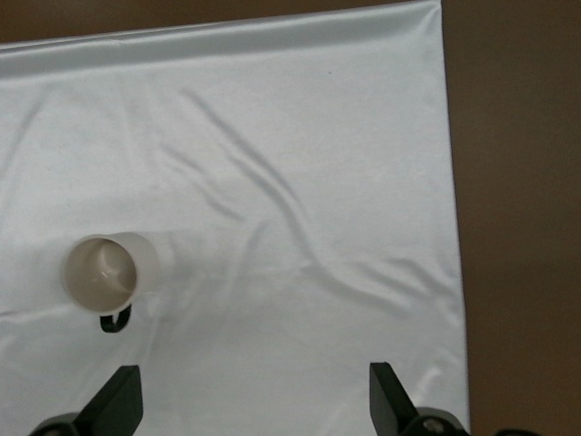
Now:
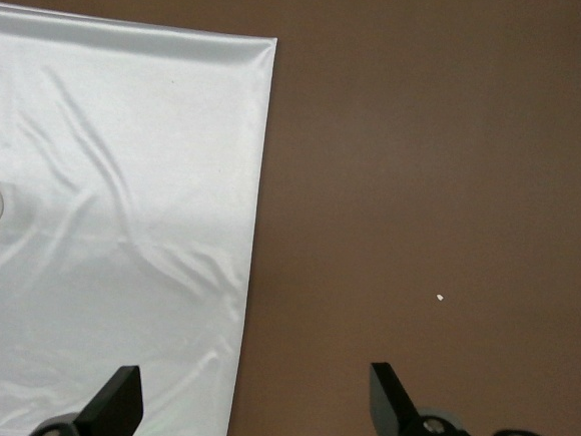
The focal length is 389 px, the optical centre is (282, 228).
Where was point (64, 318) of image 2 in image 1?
[254, 370]
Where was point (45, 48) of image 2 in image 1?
[179, 69]
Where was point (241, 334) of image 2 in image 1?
[463, 339]
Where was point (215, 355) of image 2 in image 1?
[438, 371]
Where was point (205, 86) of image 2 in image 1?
[369, 69]
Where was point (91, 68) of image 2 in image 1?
[235, 79]
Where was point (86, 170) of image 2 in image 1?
[250, 195]
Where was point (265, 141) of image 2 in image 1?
[449, 114]
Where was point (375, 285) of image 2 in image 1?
out of view
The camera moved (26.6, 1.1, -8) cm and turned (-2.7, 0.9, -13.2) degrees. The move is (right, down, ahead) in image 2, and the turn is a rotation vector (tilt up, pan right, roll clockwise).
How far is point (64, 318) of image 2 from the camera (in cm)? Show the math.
In image 1: (254, 370)
Lens distortion: small
Without the rotation = (254, 370) rotated by (2.7, -0.9, 13.2) degrees = (219, 339)
Shift in x = 219 - 64 = 155 px
Pixels from centre = 219 - 282 = -63 px
Depth = (focal length × move right - pixels from centre × move ahead) / shift = (389 × 26.6 - (-63) × (-8)) / 155 = (10347.4 - 504) / 155 = 9843.4 / 155 = 63.5 cm
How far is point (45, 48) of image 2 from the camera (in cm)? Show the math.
In image 1: (179, 69)
Lens distortion: small
Without the rotation = (179, 69) rotated by (2.7, -0.9, 13.2) degrees = (212, 26)
Shift in x = 212 - 45 = 167 px
Pixels from centre = 212 - 282 = -70 px
Depth = (focal length × move right - pixels from centre × move ahead) / shift = (389 × 26.6 - (-70) × (-8)) / 167 = (10347.4 - 560) / 167 = 9787.4 / 167 = 58.6 cm
